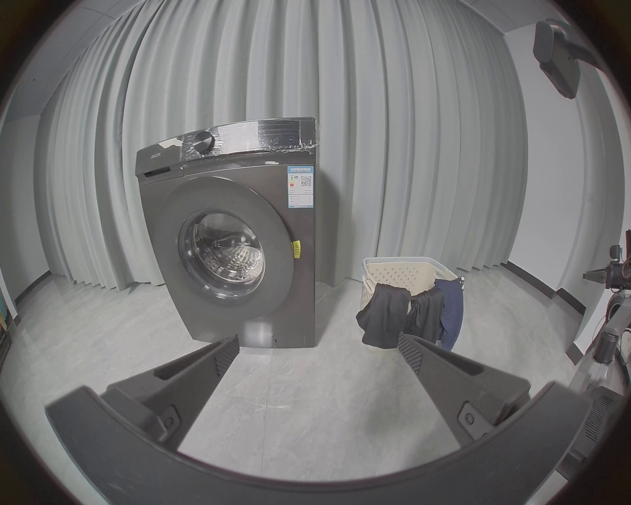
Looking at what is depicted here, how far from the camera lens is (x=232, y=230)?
527 millimetres

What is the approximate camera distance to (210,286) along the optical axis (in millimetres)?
534

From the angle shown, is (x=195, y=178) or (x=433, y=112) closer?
(x=195, y=178)

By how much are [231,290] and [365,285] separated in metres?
0.50

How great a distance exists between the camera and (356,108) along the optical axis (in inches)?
31.02

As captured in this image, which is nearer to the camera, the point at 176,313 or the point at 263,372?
the point at 263,372

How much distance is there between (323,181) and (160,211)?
0.78m

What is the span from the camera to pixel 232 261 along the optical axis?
0.58 metres

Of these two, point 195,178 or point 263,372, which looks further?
point 263,372

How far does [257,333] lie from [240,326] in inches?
2.84

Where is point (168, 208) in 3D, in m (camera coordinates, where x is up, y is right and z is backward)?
(0.125, -0.421, -0.390)

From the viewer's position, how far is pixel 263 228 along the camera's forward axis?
43.2 cm

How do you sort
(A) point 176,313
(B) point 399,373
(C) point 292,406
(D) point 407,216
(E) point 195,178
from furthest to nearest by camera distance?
(D) point 407,216 → (A) point 176,313 → (B) point 399,373 → (C) point 292,406 → (E) point 195,178

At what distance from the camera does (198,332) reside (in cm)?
62.6

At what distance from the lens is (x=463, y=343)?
2.053 feet

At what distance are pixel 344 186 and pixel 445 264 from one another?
3.539 ft

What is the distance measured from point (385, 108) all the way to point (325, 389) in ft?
4.41

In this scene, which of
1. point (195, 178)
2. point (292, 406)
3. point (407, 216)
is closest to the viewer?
point (195, 178)

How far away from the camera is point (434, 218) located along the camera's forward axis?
1.06 meters

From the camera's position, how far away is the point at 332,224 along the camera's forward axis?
3.205 ft

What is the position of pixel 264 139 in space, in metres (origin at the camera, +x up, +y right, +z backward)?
(0.277, -0.125, -0.366)

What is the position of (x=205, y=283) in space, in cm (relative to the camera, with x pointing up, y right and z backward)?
(-10.9, -38.1, -53.0)

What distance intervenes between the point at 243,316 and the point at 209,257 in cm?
25.2
